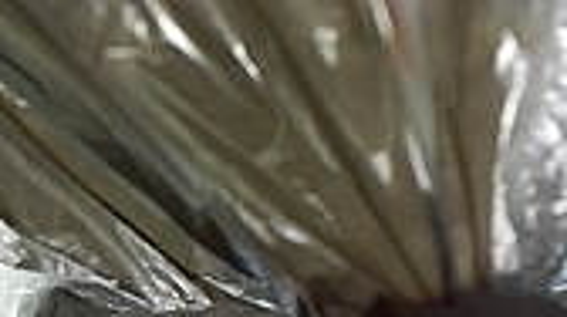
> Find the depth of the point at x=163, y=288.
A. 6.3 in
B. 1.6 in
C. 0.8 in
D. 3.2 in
A
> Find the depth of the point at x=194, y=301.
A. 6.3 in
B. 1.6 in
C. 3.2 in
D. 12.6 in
A
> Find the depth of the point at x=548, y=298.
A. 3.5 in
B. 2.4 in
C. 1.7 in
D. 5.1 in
D
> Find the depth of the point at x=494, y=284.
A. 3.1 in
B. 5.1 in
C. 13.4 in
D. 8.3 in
B
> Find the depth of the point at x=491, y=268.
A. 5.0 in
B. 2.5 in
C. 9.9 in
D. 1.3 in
A
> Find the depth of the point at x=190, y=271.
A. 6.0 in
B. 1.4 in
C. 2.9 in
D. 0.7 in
A
